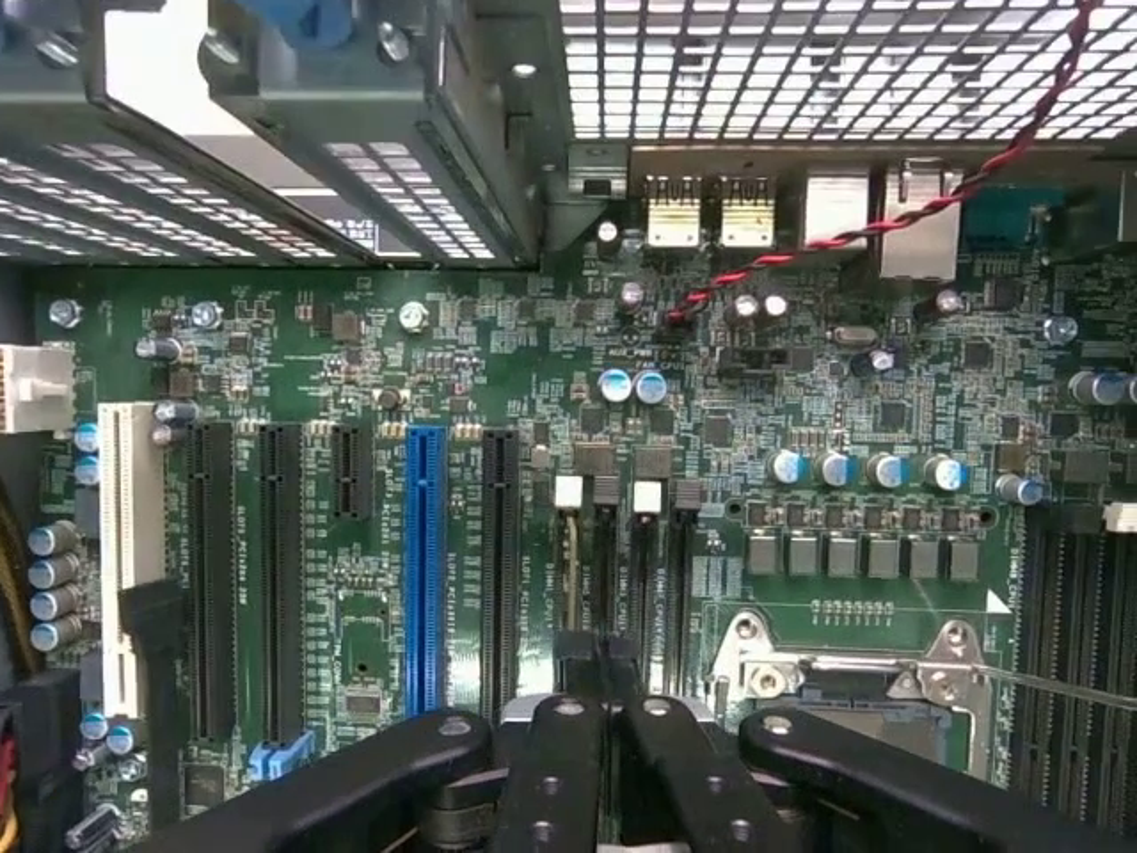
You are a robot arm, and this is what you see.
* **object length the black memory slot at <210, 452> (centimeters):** 8.7
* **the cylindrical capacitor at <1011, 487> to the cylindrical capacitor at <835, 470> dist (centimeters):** 4.7
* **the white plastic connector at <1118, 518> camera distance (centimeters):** 16.5
